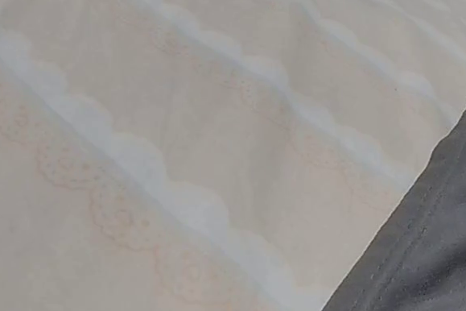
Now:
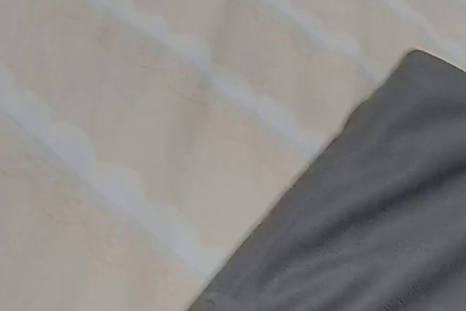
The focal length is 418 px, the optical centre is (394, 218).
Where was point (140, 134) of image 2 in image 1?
[218, 153]
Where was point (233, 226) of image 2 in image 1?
[331, 263]
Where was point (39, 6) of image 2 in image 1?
[97, 13]
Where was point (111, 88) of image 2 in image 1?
[182, 102]
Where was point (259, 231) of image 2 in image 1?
[361, 269]
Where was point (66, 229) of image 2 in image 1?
[129, 255]
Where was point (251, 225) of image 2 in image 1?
[350, 263]
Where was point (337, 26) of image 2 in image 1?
[406, 65]
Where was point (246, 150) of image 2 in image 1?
[336, 180]
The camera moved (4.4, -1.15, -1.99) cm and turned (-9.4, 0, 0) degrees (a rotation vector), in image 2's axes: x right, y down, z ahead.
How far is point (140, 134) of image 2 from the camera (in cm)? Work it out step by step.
In image 1: (218, 153)
Lens distortion: too large to triangulate
Depth by eye ≈ 16.2 cm
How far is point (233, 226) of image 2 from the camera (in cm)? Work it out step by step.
In image 1: (331, 263)
Lens distortion: too large to triangulate
Depth by eye ≈ 16.6 cm
